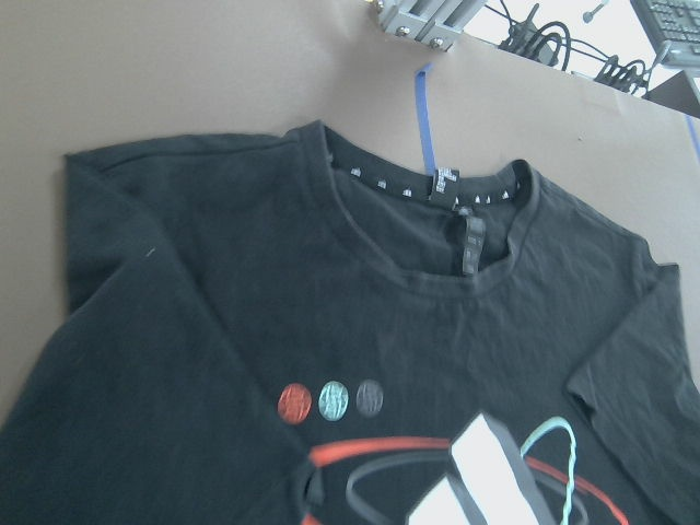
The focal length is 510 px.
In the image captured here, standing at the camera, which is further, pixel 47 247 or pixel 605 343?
pixel 605 343

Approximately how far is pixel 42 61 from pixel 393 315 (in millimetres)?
241

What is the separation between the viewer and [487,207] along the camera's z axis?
38.9cm

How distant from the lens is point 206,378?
255 mm

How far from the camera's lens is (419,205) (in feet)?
1.182

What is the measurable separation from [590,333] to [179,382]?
31.1 centimetres

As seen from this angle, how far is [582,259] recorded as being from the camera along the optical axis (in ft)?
1.388

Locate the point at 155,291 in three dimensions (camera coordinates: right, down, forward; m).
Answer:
(-0.096, 0.013, 0.251)

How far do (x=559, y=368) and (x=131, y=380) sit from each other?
0.289 meters

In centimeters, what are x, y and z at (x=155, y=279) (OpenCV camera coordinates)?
(-9.6, 0.7, 25.2)

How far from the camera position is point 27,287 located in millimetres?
233

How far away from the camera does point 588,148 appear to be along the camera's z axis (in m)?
0.486

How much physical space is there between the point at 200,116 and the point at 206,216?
0.214ft

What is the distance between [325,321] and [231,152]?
0.114 meters

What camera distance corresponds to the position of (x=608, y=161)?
1.621 feet

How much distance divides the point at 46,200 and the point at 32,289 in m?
0.045

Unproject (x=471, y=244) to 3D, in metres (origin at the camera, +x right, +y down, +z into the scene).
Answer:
(0.084, -0.015, 0.353)

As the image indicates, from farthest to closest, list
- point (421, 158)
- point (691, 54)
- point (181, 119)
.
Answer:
point (691, 54), point (421, 158), point (181, 119)

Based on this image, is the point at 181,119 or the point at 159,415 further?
the point at 181,119

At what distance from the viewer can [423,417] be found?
1.010 ft

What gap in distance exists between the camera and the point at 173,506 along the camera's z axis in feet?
0.749

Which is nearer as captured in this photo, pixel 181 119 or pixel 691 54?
pixel 181 119

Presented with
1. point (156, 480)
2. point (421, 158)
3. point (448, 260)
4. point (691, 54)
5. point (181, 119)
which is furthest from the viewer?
point (691, 54)
